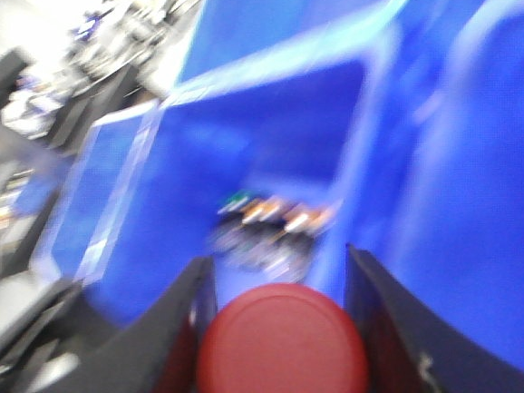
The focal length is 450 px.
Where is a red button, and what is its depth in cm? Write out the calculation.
Location: (281, 338)
Endpoints: (204, 338), (360, 338)
Apparent size = 360 - 204 = 156 px
Physical size ≈ 3.3 cm
Distance from the camera = focal length · physical size / apparent size = 450 · 3.3 / 156 = 9.5 cm
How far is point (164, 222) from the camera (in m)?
0.619
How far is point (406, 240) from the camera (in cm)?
20.8
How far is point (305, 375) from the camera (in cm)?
8.7
